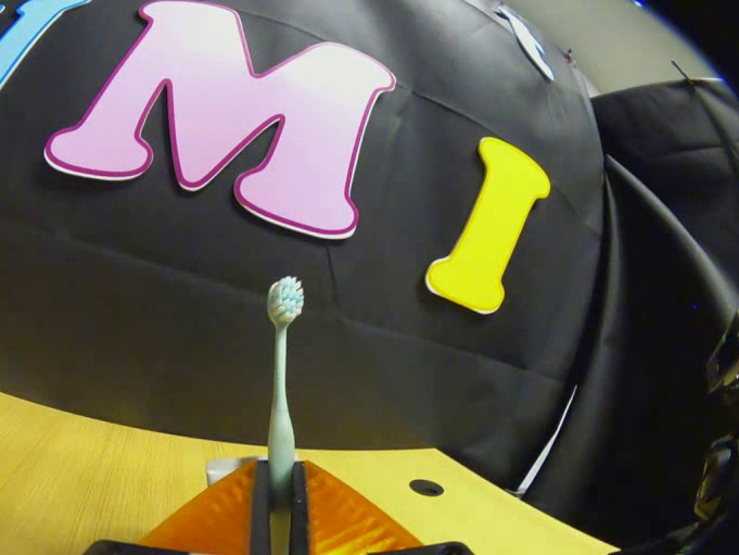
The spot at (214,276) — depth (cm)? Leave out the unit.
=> 34.9
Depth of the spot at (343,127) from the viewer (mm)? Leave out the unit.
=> 396
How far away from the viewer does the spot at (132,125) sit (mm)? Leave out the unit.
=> 270
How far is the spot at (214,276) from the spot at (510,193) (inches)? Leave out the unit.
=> 19.0
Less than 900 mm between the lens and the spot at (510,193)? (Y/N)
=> Y
